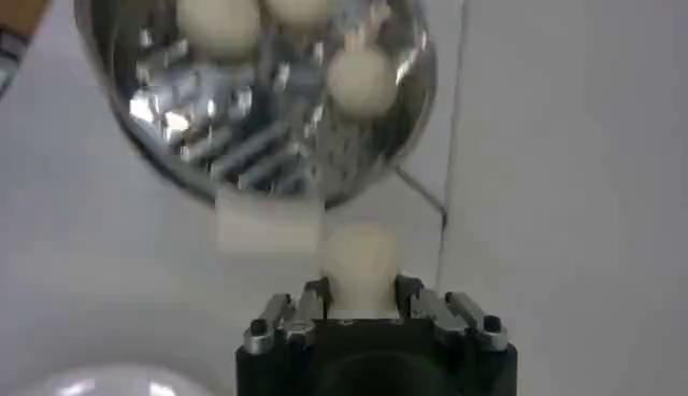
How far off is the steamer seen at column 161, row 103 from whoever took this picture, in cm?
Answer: 31.0 centimeters
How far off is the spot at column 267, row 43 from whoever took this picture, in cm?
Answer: 36.0 centimeters
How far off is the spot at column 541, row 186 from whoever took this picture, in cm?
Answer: 64.3 centimeters
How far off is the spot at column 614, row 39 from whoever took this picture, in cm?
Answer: 82.2 centimeters
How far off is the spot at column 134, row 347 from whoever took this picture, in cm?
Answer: 38.6 centimeters
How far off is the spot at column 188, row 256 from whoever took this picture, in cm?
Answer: 42.6 centimeters
